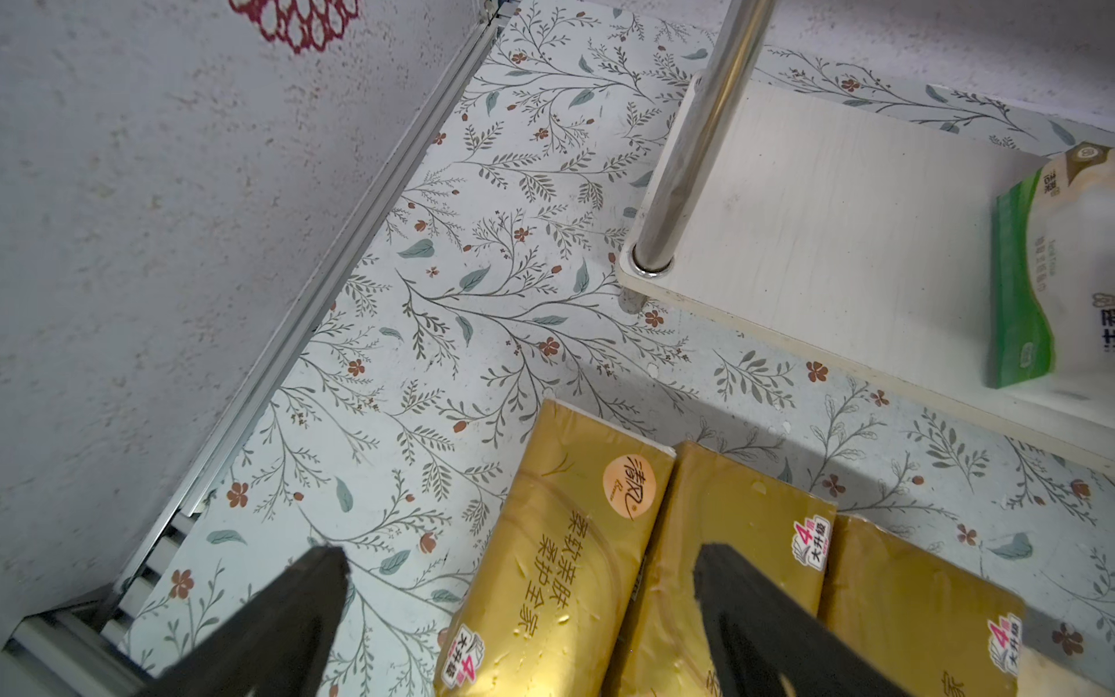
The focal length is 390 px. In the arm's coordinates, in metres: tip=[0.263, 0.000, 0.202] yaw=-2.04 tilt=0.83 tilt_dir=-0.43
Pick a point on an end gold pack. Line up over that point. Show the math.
End gold pack: at (574, 482)
Spot straight below the gripper: (541, 531)
Error right in the image ≈ 0.018 m
Error up in the image ≈ 0.022 m
Image right, in the arm's axes = (cos(yaw), sin(yaw)) = (cos(-2.04), sin(-2.04)) = (-0.452, -0.892)
Image up, in the arm's axes = (-sin(yaw), cos(yaw)) = (0.892, -0.452)
Move = error right × image right + error up × image up = 0.018 × (-0.452, -0.892) + 0.022 × (0.892, -0.452) = (0.011, -0.026) m
Goal = tip + move = (0.263, 0.000) + (0.011, -0.026) = (0.274, -0.026) m
Distance to move = √(0.011² + (-0.026)²) = 0.028 m
Lined up before moving (within 0.02 m)? 0.028 ≥ 0.02, so no
